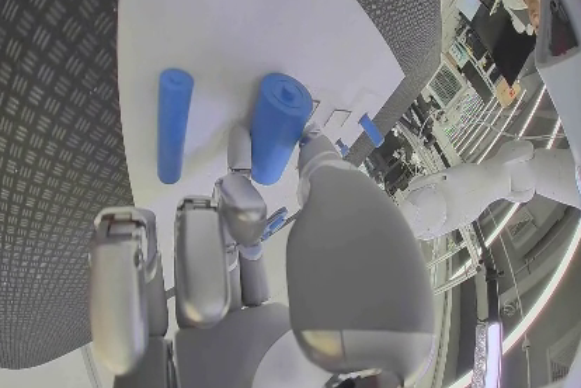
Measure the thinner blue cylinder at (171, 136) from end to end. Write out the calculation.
Real span: about 5.2 cm
Edge pixels: (167, 183), (177, 68)
Span in pixels = sqrt((177 - 167)^2 + (183 - 68)^2) = 115 px
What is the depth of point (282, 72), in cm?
11.5
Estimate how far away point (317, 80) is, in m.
0.142
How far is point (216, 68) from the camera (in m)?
0.086
